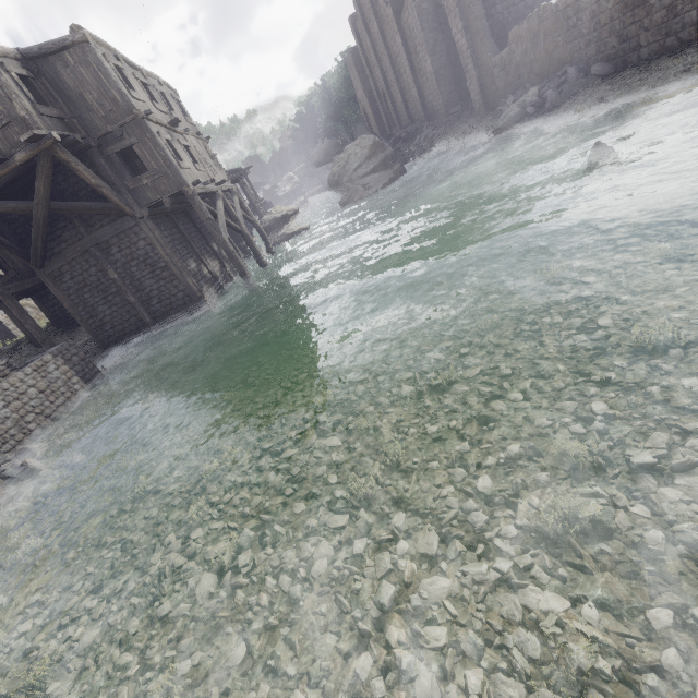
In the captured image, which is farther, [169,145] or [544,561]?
[169,145]

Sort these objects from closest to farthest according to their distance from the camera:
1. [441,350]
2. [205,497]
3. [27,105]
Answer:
[205,497] < [441,350] < [27,105]

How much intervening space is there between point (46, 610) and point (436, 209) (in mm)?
14135

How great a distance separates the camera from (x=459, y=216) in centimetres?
1141

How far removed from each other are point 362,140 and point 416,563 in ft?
108

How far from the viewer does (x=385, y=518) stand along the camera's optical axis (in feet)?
11.6

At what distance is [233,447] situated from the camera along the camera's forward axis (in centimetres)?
556

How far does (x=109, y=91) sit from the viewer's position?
41.2 feet

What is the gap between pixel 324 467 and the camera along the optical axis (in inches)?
178

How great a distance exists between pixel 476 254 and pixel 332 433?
5708 mm

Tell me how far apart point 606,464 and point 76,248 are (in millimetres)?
18264

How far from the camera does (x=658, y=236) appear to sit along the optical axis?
555 cm

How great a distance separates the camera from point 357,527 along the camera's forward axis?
11.6 feet

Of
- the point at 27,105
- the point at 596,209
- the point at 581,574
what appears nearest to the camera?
the point at 581,574

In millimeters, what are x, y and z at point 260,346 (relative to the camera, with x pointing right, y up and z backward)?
(-2368, 73, -9297)

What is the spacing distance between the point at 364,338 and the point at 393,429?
9.21ft

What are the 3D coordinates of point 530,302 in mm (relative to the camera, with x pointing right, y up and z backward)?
(2937, 750, -5645)

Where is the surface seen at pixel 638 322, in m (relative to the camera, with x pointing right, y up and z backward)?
(3.55, 0.33, -4.28)

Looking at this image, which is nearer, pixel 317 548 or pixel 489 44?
pixel 317 548

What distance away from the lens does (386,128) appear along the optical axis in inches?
1747

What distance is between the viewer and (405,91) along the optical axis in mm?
33812

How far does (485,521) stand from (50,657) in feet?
15.6
